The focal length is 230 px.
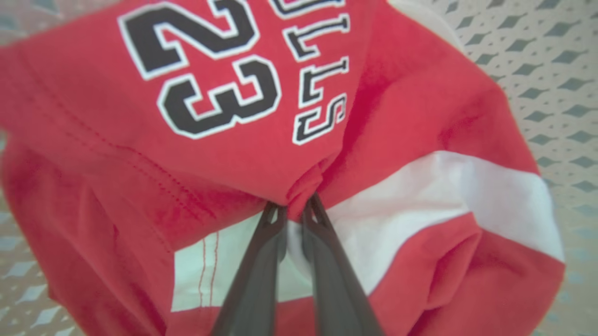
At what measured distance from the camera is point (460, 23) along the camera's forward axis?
6.46 inches

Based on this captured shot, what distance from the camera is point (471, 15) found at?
0.540 ft

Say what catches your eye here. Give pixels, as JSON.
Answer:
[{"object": "red clothing", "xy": [397, 116]}]
